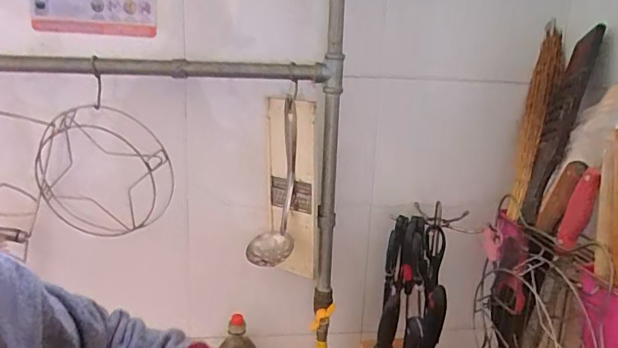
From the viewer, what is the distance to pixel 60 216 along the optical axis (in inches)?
28.28

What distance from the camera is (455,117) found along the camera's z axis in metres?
0.918

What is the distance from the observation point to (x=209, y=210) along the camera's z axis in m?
0.804

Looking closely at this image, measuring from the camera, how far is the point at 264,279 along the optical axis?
0.827 meters

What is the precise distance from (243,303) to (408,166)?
0.624m

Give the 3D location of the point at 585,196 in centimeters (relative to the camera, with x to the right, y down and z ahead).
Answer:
(32.2, 2.6, 55.4)

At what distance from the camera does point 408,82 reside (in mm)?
764

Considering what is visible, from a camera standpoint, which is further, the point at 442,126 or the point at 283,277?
the point at 442,126

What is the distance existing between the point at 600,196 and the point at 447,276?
1.067 ft

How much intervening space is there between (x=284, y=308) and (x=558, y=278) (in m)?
0.446

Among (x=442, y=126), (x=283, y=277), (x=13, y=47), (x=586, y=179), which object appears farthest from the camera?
(x=442, y=126)

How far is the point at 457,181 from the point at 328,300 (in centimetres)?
62.2

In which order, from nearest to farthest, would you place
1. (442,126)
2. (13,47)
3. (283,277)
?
(13,47), (283,277), (442,126)

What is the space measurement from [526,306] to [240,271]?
45.0cm

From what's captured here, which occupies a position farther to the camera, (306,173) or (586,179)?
(306,173)

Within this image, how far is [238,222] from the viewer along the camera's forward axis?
80.2 centimetres

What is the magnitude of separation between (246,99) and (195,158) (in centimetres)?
14.3

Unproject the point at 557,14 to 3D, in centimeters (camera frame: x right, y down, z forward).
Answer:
(38.9, -24.9, 74.4)

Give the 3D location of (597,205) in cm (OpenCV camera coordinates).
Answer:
(32.6, 3.5, 53.8)

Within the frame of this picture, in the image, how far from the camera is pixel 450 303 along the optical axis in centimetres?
84.1

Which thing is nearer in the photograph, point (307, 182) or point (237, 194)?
point (307, 182)

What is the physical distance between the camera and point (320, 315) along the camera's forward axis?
0.738m

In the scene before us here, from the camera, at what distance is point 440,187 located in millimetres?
1279
